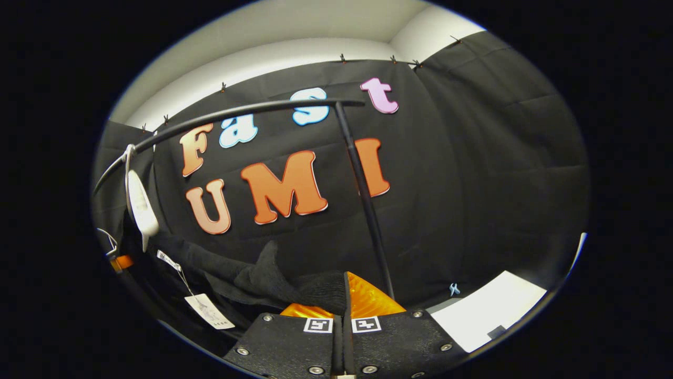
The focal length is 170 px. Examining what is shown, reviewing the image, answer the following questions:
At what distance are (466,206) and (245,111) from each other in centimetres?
122.2

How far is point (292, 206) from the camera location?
30.55 inches

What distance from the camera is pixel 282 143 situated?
0.786 m

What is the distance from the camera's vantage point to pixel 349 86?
34.89 inches

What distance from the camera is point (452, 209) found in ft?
2.848

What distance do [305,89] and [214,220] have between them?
3.368 feet

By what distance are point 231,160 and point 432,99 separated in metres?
1.464

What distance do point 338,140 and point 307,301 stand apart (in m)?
0.829

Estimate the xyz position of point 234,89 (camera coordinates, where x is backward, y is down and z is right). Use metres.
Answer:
(-0.753, -0.802, -0.703)

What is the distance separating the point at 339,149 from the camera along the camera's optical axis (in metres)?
0.817

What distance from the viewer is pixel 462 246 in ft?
2.815

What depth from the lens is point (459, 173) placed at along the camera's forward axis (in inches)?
35.51

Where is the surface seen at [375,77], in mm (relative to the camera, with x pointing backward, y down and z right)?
(-919, -954, 273)

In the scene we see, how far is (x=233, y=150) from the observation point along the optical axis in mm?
749

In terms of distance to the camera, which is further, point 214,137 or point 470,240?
point 470,240

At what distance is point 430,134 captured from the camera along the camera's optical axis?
2.977ft

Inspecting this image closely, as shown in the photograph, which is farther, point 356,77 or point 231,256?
point 356,77

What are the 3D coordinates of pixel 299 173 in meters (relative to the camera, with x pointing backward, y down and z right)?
(-0.786, -0.108, -0.183)

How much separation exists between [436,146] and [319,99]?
3.051ft

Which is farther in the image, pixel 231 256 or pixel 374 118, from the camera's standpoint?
pixel 374 118

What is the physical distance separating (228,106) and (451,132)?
1507 millimetres
